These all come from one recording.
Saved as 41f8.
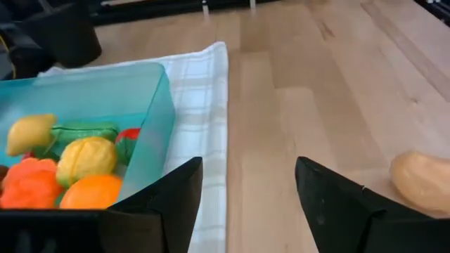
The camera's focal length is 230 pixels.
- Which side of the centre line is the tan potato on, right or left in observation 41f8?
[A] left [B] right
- [B] right
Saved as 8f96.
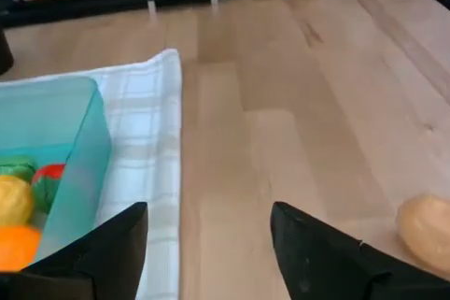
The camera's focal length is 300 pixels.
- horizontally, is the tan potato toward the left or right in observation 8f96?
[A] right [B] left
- [A] right
